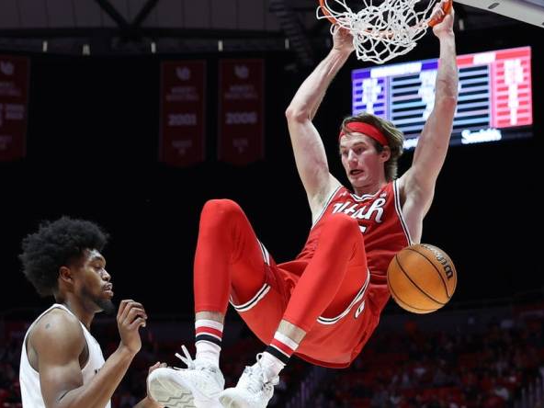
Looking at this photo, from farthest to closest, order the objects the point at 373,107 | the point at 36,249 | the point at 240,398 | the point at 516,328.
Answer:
the point at 516,328
the point at 373,107
the point at 36,249
the point at 240,398

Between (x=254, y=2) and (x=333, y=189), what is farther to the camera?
(x=254, y=2)

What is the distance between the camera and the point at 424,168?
5.29m

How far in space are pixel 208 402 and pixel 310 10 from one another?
42.0ft

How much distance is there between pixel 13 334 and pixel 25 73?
5.37 metres

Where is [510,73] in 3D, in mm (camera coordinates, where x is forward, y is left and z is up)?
(13977, -3386, 1860)

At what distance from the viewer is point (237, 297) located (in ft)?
15.8

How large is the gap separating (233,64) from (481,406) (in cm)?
676

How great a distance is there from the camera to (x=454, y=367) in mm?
16599

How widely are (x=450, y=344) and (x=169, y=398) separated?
1379 cm

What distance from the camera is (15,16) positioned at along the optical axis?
17.8 metres

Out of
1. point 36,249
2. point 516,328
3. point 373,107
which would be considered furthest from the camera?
point 516,328

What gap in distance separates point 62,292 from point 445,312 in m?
14.4

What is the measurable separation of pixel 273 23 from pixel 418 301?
13.4m

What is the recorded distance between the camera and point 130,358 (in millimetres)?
4337

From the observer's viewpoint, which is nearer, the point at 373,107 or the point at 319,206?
the point at 319,206

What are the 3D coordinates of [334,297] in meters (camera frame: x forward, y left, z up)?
(4.71, -0.30, -0.44)

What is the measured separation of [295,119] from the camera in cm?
566

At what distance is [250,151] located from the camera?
1626cm

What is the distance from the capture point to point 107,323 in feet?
64.2

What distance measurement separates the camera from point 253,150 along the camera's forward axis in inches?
640

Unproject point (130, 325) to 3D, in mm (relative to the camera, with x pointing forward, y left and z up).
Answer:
(4353, 620, -536)

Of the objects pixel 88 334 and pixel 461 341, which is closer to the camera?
pixel 88 334
